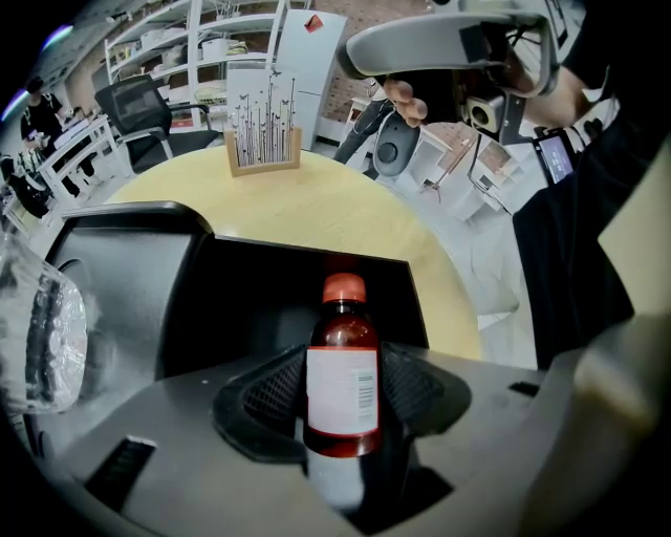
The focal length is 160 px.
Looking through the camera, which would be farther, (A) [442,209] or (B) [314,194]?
(A) [442,209]

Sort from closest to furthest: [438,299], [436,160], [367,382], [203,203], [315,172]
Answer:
[367,382], [203,203], [438,299], [315,172], [436,160]

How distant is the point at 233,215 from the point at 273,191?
0.198ft

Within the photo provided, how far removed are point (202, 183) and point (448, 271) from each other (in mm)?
370

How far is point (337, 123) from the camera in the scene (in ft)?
5.542

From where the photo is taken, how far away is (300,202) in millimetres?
187

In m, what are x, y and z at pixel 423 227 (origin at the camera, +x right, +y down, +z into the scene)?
(0.143, -0.068, 0.253)

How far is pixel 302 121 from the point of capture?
1.329 meters

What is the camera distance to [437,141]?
1.318 metres

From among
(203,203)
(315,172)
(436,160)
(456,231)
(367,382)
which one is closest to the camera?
(367,382)

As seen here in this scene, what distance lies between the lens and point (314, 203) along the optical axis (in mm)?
193

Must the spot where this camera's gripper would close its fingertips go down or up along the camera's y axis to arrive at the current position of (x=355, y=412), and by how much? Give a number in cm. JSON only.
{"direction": "down", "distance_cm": 3.1}

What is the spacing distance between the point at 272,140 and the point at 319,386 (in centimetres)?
26.7

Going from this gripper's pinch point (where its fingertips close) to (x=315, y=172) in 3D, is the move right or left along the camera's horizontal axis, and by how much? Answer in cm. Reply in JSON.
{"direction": "left", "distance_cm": 4.8}

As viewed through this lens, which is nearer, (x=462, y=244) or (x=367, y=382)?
(x=367, y=382)

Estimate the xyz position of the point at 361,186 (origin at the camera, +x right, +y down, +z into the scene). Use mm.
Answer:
(35, -135, 249)

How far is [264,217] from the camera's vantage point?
0.527 feet

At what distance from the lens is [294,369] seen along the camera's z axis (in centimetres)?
7.9

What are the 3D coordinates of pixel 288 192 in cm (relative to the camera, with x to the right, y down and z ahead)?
(-6.7, -9.6, 18.9)

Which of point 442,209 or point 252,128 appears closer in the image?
point 252,128

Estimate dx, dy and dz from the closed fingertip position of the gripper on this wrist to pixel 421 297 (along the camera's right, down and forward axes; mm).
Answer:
(90, -16, 67)

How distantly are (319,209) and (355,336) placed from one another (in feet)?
0.523

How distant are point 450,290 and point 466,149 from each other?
267.5 cm

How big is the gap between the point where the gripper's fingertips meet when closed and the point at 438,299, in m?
0.141

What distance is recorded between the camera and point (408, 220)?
0.806 ft

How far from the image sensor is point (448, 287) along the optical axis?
0.200 m

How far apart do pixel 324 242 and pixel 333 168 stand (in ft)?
0.545
